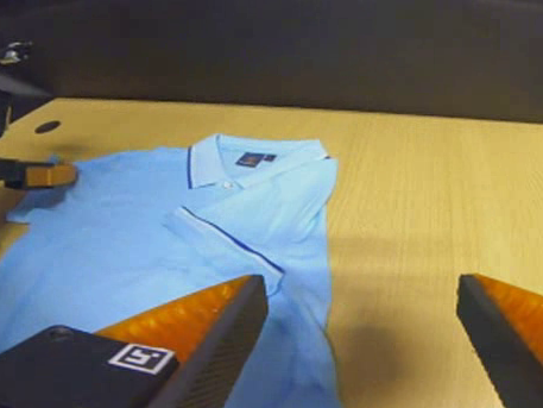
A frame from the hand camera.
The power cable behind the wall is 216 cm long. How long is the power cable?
216 cm
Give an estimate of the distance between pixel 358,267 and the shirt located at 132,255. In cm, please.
22.6
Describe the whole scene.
A light-blue polo shirt lies on a light wooden table, with one sleeve folded across its front. Black and orange gripper fingers reach in from the bottom of the view, and part of another gripper shows at the left. A dark wall stands behind the table.
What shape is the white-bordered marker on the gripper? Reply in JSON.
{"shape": "square"}
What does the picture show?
It shows a robot's gripper view of a light-blue polo shirt being laid out or folded on a wooden table.
